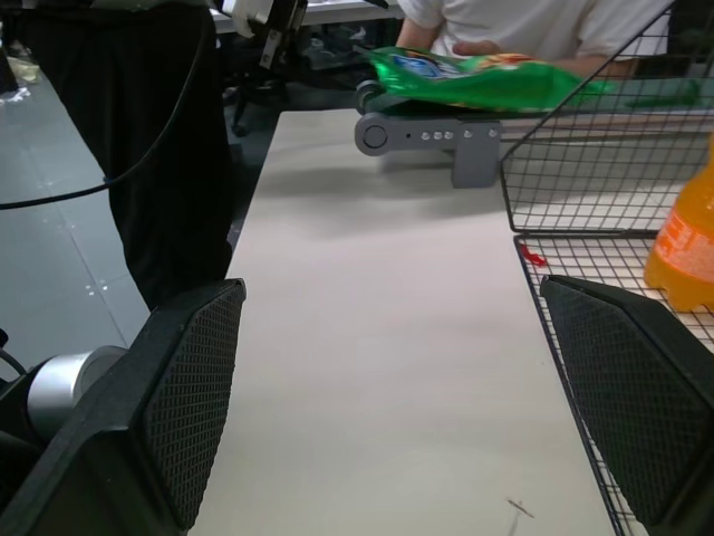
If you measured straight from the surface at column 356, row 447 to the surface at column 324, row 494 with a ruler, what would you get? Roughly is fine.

0.03 metres

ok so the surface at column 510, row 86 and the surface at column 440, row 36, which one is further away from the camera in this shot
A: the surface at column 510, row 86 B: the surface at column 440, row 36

B: the surface at column 440, row 36

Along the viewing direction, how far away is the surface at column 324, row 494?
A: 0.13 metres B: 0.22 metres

B: 0.22 metres

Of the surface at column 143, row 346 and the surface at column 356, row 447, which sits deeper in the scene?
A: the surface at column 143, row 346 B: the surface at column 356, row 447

B: the surface at column 356, row 447

